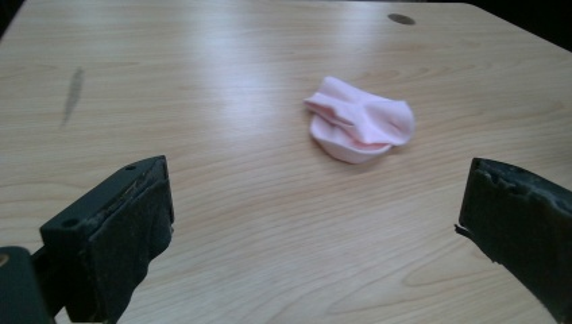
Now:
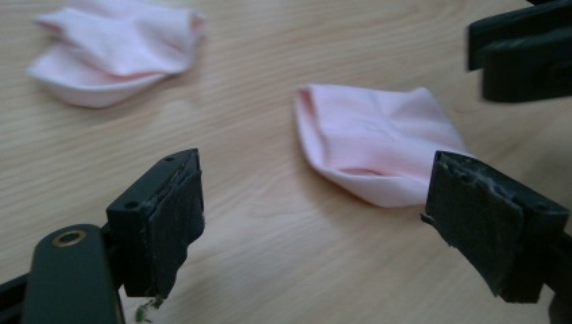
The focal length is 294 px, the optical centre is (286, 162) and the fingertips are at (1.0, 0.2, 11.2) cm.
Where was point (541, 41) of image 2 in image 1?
out of view
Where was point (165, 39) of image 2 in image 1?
[391, 121]
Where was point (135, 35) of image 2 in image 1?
[367, 116]
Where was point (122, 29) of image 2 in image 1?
[358, 111]
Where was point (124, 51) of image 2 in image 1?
[364, 127]
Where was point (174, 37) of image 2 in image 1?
[398, 120]
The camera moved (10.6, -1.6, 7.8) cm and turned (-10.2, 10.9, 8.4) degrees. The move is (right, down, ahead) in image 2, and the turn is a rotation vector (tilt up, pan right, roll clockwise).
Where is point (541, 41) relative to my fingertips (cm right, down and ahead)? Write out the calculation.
Match in image 1: out of view, so can't triangulate
Estimated depth ≈ 10.8 cm
Right of the camera = (x − centre x) × depth ÷ focal length = (541 − 286) × 10.8 ÷ 294 = 9.4 cm
Down from the camera = (y − centre y) × depth ÷ focal length = (41 − 162) × 10.8 ÷ 294 = -4.4 cm
From the fingertips = (right, down, depth) − fingertips = (9.4, -4.4, 10.8) − (1.0, 0.2, 11.2) = (8.4, -4.6, -0.4) cm
If I closed now, would that point be between the fingertips? no
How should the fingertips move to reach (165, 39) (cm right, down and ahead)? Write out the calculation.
Match in image 1: (391, 121)
Lens distortion: small
Without the rotation = (391, 121) rotated by (10.2, -10.9, -8.4) degrees = (324, 58)
Shift in x = 324 − 165 = 159 px
Pixels from centre = 324 − 286 = 38 px
Depth = (focal length × move right − pixels from centre × move ahead) ÷ shift = (294 × 10.6 − 38 × 7.8) ÷ 159 = (3116.4 − 296.4) ÷ 159 = 2820 ÷ 159 = 17.7 cm
Right of the camera = (x − centre x) × depth ÷ focal length = (165 − 286) × 17.7 ÷ 294 = -7.3 cm
Down from the camera = (y − centre y) × depth ÷ focal length = (39 − 162) × 17.7 ÷ 294 = -7.4 cm
From the fingertips = (right, down, depth) − fingertips = (-7.3, -7.4, 17.7) − (1.0, 0.2, 11.2) = (-8.3, -7.6, 6.5) cm
If I closed now, would that point be between the fingertips? no
